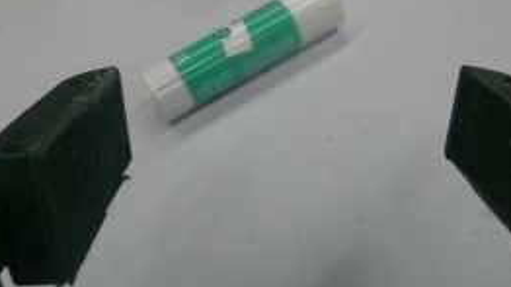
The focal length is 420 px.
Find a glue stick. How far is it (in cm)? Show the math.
Position in the image: (205, 69)
Edge pixels: (234, 24), (259, 69)
Size in pixels = √((259 − 234)² + (69 − 24)²) = 51 px
True size ≈ 2.2 cm
Distance = focal length × true size ÷ size in pixels = 420 × 2.2 ÷ 51 = 18.1 cm
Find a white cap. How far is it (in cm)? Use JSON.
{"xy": [311, 2], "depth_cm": 19.2}
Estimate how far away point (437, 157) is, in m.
0.155
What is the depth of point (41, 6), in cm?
28.9
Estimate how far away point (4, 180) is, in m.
0.067
